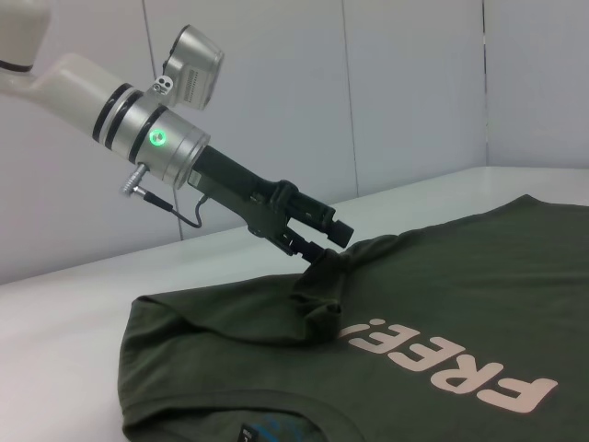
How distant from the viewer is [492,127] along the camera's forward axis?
1277mm

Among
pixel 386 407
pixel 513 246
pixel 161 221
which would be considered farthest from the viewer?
pixel 161 221

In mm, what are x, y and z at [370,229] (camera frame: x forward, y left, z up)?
(826, -104, -10)

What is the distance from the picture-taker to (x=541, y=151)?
1.184 meters

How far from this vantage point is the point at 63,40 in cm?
79.8

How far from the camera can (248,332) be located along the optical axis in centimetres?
47.4

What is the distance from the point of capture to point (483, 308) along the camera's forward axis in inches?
19.03

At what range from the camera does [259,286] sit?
1.789 ft

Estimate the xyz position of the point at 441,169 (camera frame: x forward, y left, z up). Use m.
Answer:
(1.244, -0.314, 0.118)

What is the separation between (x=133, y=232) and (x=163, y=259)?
0.369 feet

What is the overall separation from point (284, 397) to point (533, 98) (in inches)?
40.16

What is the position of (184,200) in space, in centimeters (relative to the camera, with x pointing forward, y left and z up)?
(91.9, 19.0, 3.8)

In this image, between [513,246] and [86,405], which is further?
[513,246]

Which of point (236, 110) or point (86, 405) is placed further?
point (236, 110)

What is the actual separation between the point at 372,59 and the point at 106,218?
0.597 m

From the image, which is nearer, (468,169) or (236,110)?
(236,110)

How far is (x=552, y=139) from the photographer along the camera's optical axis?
3.798ft

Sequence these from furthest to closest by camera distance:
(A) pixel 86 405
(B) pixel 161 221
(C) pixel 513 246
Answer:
(B) pixel 161 221 → (C) pixel 513 246 → (A) pixel 86 405

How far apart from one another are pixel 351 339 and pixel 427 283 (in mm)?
146

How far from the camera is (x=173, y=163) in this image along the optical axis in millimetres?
472

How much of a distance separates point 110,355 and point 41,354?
7.0 cm

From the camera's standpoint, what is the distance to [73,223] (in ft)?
2.727

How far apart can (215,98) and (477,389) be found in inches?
27.71
